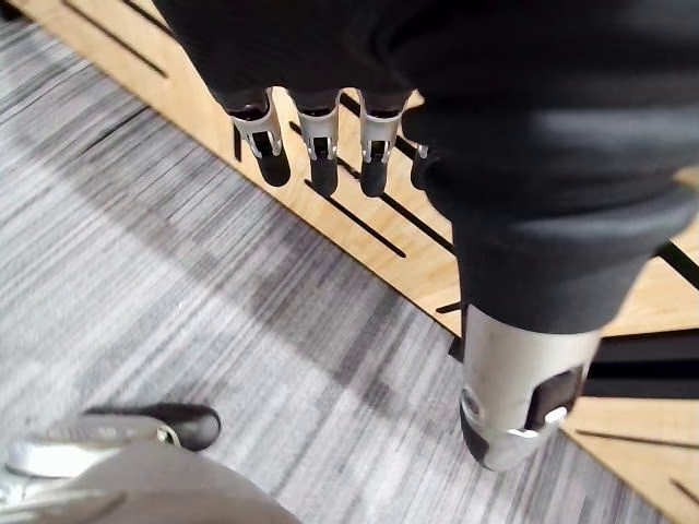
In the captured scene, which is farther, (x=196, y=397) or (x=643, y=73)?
(x=196, y=397)

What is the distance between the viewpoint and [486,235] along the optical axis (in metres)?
0.068

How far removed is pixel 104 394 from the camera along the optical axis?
0.579 meters

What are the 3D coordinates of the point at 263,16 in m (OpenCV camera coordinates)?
(-0.021, -0.055, 0.072)

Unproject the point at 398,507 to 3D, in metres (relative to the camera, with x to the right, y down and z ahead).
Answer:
(0.084, 0.498, 0.702)

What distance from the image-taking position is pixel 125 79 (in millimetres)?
658

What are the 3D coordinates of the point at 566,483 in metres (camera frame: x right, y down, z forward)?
(0.531, 0.540, 0.846)

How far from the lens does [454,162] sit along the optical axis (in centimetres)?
6.6

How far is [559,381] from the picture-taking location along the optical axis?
81 mm

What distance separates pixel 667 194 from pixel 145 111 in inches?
36.64

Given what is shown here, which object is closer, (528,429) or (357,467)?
(528,429)

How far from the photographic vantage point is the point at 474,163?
0.203 ft

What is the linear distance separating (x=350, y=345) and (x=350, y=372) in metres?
0.059

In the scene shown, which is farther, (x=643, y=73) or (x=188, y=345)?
(x=188, y=345)

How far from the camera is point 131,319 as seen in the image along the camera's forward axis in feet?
2.044

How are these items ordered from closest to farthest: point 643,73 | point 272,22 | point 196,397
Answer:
1. point 643,73
2. point 272,22
3. point 196,397

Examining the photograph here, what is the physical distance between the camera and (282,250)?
748 millimetres

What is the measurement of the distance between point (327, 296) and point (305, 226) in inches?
6.85

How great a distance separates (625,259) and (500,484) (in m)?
0.937

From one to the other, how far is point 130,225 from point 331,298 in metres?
0.437

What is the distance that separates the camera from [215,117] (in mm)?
588

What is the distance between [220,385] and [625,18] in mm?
714

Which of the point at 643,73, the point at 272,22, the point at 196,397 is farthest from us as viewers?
the point at 196,397
